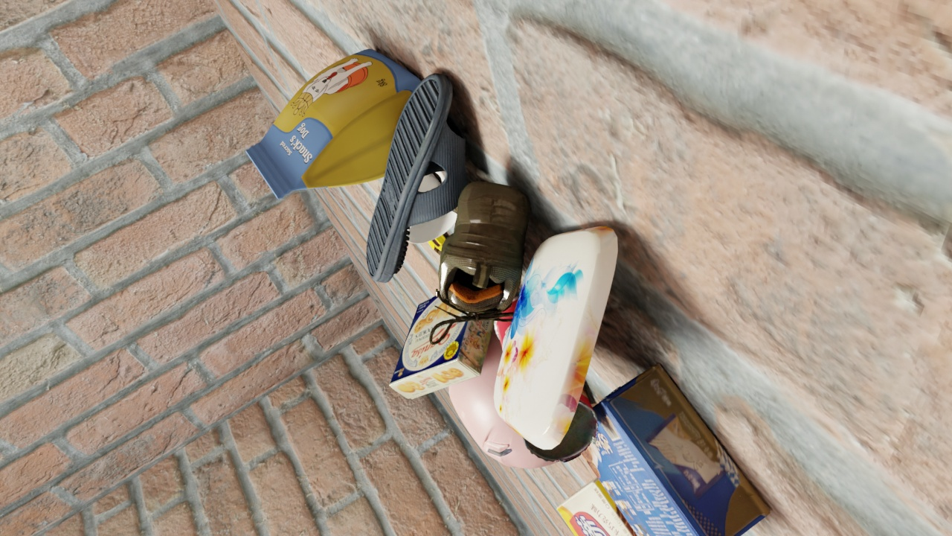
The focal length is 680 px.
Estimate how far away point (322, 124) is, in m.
0.770
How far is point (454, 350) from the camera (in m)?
0.897
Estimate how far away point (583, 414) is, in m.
0.671
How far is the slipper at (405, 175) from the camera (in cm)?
76.6
